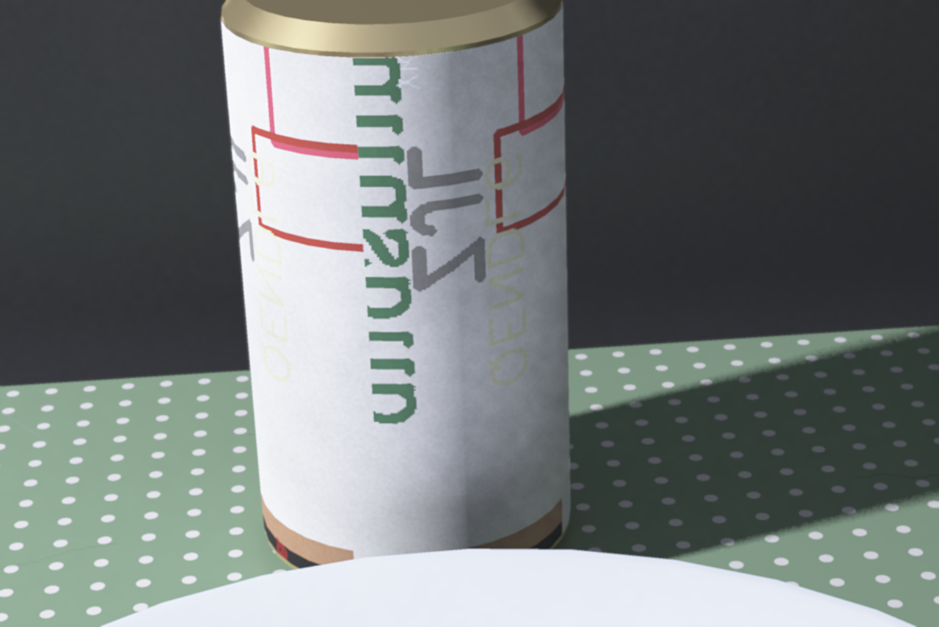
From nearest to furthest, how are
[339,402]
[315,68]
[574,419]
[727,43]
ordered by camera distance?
1. [315,68]
2. [339,402]
3. [574,419]
4. [727,43]

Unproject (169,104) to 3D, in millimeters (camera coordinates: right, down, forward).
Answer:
(-78, -54, 547)

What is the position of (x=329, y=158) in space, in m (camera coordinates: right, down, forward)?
(-0.026, -0.029, 0.389)

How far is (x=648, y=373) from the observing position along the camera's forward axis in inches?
20.61

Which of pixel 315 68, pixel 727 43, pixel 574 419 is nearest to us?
pixel 315 68

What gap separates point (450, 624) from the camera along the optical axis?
39.1cm

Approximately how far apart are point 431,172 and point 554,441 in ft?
0.236

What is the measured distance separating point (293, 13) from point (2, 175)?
187 millimetres

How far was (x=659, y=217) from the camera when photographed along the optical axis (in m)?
0.571

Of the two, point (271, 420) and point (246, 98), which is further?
point (271, 420)

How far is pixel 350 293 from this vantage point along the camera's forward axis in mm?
399

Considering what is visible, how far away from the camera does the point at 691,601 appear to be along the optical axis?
38.9 cm

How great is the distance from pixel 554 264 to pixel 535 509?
0.052 meters

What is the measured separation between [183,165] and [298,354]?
15.7 cm

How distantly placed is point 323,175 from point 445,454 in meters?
0.062

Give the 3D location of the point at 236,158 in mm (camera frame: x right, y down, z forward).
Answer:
(-45, -30, 410)

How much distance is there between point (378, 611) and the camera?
0.393m

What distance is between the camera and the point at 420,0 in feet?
1.291

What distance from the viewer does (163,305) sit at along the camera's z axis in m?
0.570

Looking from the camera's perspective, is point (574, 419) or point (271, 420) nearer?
point (271, 420)

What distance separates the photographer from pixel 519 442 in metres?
0.420

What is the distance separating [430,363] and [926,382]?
0.531 feet
